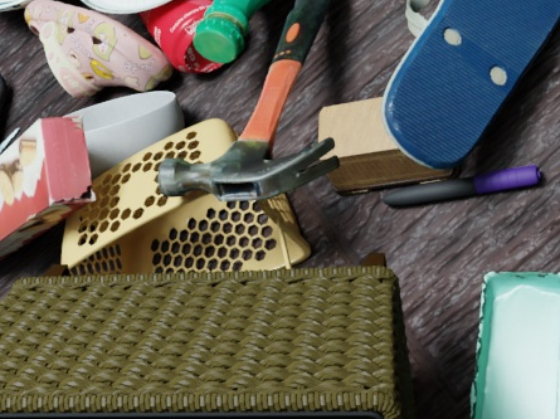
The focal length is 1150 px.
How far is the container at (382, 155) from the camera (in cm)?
96.0
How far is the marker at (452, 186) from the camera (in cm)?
93.4
